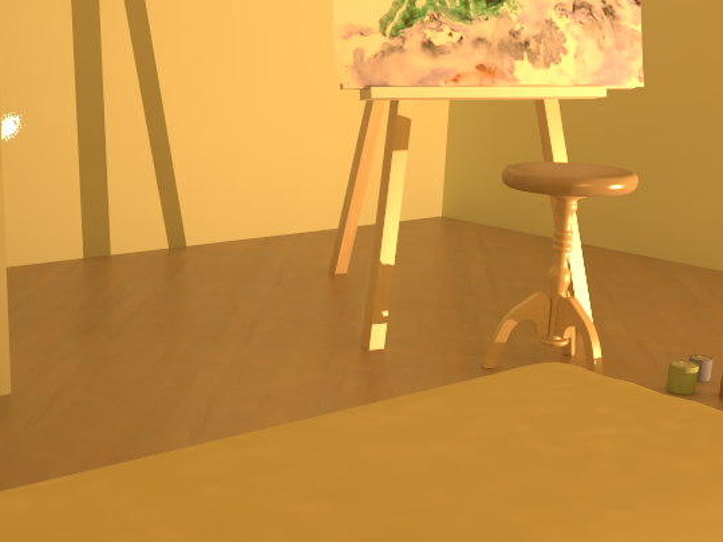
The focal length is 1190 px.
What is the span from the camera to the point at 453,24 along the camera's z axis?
349 centimetres

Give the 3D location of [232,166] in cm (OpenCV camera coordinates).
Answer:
(-54, -44, 498)

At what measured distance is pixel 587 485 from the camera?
1.35 m

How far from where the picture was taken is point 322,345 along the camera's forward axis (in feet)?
11.4

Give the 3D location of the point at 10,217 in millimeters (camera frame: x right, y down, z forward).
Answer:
(-1299, -201, 4325)

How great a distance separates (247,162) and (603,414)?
3575 millimetres

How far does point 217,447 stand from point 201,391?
1.61m

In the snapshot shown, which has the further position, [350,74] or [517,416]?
[350,74]

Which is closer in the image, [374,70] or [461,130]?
[374,70]

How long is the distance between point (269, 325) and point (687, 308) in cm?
147

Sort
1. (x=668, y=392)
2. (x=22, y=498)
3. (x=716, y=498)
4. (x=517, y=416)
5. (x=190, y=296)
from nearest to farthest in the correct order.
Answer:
(x=22, y=498)
(x=716, y=498)
(x=517, y=416)
(x=668, y=392)
(x=190, y=296)

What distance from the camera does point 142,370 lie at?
3148 millimetres

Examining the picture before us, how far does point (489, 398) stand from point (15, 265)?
10.2ft

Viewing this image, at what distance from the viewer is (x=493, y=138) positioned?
18.4 ft

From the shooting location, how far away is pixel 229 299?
4.00 m

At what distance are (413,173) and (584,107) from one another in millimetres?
884

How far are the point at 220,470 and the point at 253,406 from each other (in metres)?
1.57

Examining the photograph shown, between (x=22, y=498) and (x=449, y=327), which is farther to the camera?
(x=449, y=327)

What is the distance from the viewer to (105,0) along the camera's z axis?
4444 mm

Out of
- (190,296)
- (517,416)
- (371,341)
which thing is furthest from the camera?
(190,296)

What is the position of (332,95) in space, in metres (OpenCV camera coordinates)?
(-0.13, -0.76, 5.29)

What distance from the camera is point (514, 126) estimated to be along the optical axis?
551 cm

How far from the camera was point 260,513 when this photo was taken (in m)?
1.22
